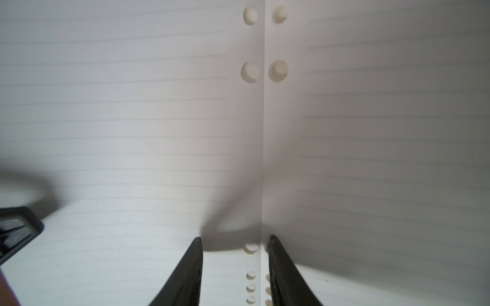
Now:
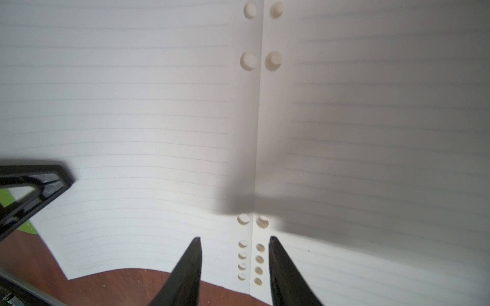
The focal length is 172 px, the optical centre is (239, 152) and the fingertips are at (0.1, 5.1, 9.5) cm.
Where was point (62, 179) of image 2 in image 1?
[29, 223]
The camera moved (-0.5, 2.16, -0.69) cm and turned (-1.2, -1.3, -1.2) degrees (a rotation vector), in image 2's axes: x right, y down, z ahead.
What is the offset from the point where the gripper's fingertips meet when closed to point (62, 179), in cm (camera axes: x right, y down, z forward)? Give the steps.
In image 1: (29, 223)
Lens distortion: small
With the camera's turn undone = (29, 223) rotated by (1.2, 1.3, 1.2) degrees = (39, 213)
Parallax in y = 213 - 179 = 34 px
Pixels from centre = 213 - 152 = 61 px
Depth = (focal length * move down - pixels from centre * move ahead) / parallax = (172 * 2.16 - 61 * (-0.69)) / 34 = (371.52 - (-42.09)) / 34 = 413.61 / 34 = 12.2 cm
Right of the camera = (x - centre x) * depth / focal length = (62 - 239) * 12.2 / 172 = -12.6 cm
Down from the camera = (y - centre y) * depth / focal length = (179 - 152) * 12.2 / 172 = 1.9 cm
From the fingertips = (right, down, depth) - fingertips = (-12.6, 1.9, 12.2) - (0.1, 5.1, 9.5) = (-12.7, -3.2, 2.7) cm
Would the fingertips close on that exact spot? no
